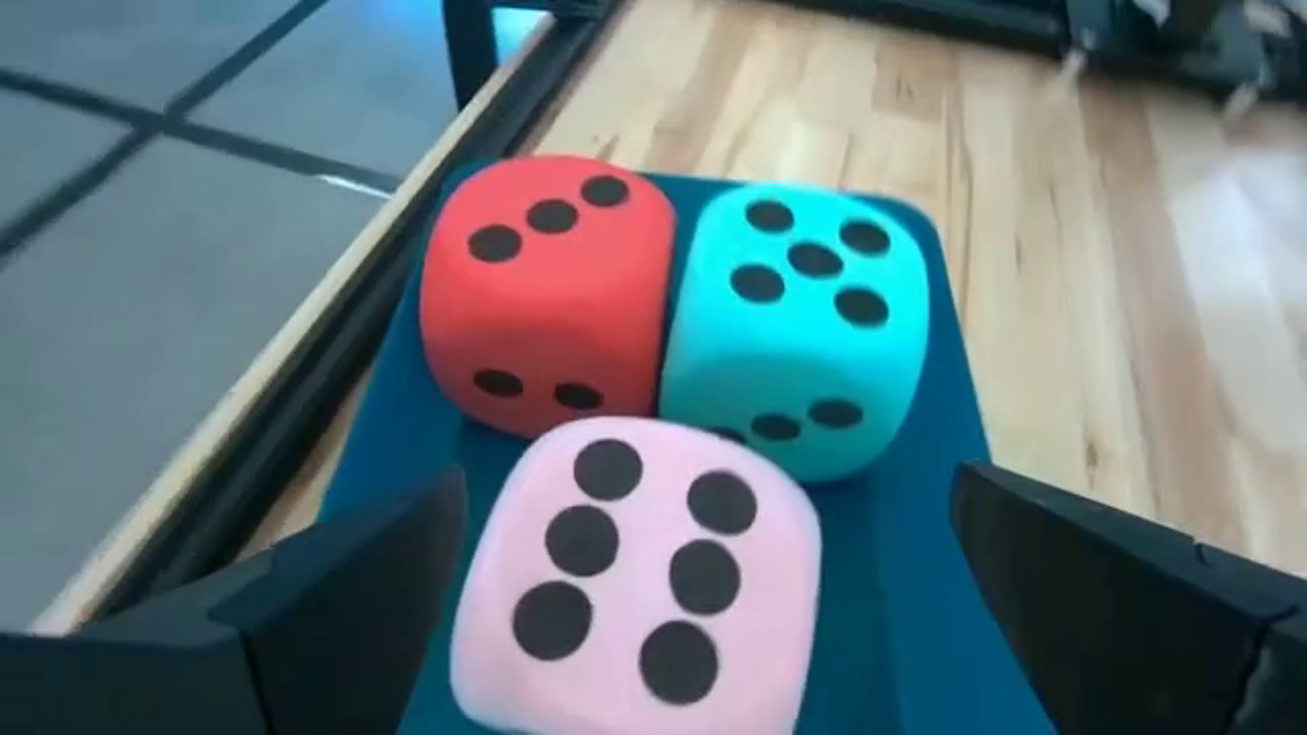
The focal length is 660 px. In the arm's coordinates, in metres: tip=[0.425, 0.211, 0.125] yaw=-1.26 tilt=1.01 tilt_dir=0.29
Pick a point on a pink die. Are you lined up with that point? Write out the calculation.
Pink die: pixel (638, 613)
Where the gripper would land if lowered straight down: (698, 595)
Gap right in the image ≈ -0.014 m
Gap up in the image ≈ -0.004 m
Image right, in the arm's axes = (cos(yaw), sin(yaw)) = (cos(-1.26), sin(-1.26)) = (0.306, -0.952)
Image up, in the arm's axes = (-sin(yaw), cos(yaw)) = (0.952, 0.306)
Move = gap right × image right + gap up × image up = -0.014 × (0.306, -0.952) + (-0.004) × (0.952, 0.306) = (-0.008, 0.012) m
Target = tip + move = (0.425, 0.211) + (-0.008, 0.012) = (0.417, 0.223) m
Distance to move = √((-0.008)² + 0.012²) = 0.014 m
Lined up (within 0.02 m)? 0.014 < 0.02, so yes
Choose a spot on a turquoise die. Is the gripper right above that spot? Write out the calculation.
Turquoise die: pixel (801, 323)
Where the gripper would land if lowered straight down: (698, 595)
Gap right in the image ≈ 0.034 m
Gap up in the image ≈ 0.082 m
Image right, in the arm's axes = (cos(yaw), sin(yaw)) = (cos(-1.26), sin(-1.26)) = (0.306, -0.952)
Image up, in the arm's axes = (-sin(yaw), cos(yaw)) = (0.952, 0.306)
Move = gap right × image right + gap up × image up = 0.034 × (0.306, -0.952) + 0.082 × (0.952, 0.306) = (0.088, -0.007) m
Target = tip + move = (0.425, 0.211) + (0.088, -0.007) = (0.513, 0.204) m
Distance to move = √(0.088² + (-0.007)²) = 0.088 m
Lined up (within 0.02 m)? 0.088 ≥ 0.02, so no
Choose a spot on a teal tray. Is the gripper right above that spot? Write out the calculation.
Teal tray: pixel (913, 674)
Where the gripper would land if lowered straight down: (698, 595)
Gap right in the image ≈ 0.075 m
Gap up in the image ≈ 0.002 m
Image right, in the arm's axes = (cos(yaw), sin(yaw)) = (cos(-1.26), sin(-1.26)) = (0.306, -0.952)
Image up, in the arm's axes = (-sin(yaw), cos(yaw)) = (0.952, 0.306)
Move = gap right × image right + gap up × image up = 0.075 × (0.306, -0.952) + 0.002 × (0.952, 0.306) = (0.025, -0.071) m
Target = tip + move = (0.425, 0.211) + (0.025, -0.071) = (0.450, 0.140) m
Distance to move = √(0.025² + (-0.071)²) = 0.075 m
Lined up (within 0.02 m)? 0.075 ≥ 0.02, so no
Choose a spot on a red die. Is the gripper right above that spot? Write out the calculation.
Red die: pixel (546, 266)
Where the gripper would land if lowered straight down: (698, 595)
Gap right in the image ≈ -0.044 m
Gap up in the image ≈ 0.099 m
Image right, in the arm's axes = (cos(yaw), sin(yaw)) = (cos(-1.26), sin(-1.26)) = (0.306, -0.952)
Image up, in the arm's axes = (-sin(yaw), cos(yaw)) = (0.952, 0.306)
Move = gap right × image right + gap up × image up = -0.044 × (0.306, -0.952) + 0.099 × (0.952, 0.306) = (0.081, 0.072) m
Target = tip + move = (0.425, 0.211) + (0.081, 0.072) = (0.506, 0.283) m
Distance to move = √(0.081² + 0.072²) = 0.108 m
Lined up (within 0.02 m)? 0.108 ≥ 0.02, so no
